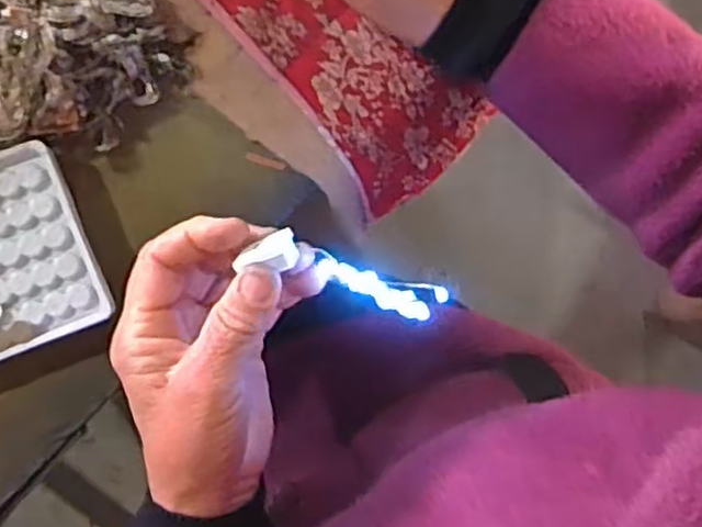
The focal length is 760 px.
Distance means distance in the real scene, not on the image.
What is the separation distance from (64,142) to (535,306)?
1025mm

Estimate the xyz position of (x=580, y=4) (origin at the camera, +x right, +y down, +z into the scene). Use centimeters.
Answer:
(10.8, -12.1, 36.1)

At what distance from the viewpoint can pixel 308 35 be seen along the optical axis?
1.356 feet

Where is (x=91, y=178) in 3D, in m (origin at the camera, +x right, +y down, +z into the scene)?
(-0.137, -0.045, 0.404)

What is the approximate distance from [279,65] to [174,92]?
5.8 cm

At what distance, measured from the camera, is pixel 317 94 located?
41.3 centimetres

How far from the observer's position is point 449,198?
4.374 feet

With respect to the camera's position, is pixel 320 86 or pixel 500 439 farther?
pixel 320 86

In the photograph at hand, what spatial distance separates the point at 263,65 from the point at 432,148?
0.380 ft

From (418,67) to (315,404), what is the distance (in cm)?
24.5

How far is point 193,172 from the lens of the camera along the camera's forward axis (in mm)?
420

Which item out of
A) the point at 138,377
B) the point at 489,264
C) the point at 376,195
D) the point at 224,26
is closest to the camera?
the point at 138,377

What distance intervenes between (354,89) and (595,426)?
0.701 feet

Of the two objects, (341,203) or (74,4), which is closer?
(74,4)

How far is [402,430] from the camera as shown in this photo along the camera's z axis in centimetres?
49.6

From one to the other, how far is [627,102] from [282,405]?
0.306m

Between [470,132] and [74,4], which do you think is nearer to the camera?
[74,4]

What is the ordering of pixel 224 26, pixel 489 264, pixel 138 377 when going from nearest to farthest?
pixel 138 377, pixel 224 26, pixel 489 264

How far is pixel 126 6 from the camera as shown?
37.1 cm

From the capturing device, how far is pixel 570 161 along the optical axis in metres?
0.404

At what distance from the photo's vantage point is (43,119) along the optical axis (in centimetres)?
37.5

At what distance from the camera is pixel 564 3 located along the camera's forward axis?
360 mm

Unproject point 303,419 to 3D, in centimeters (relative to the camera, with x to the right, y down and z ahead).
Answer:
(-3.4, 11.0, 53.7)
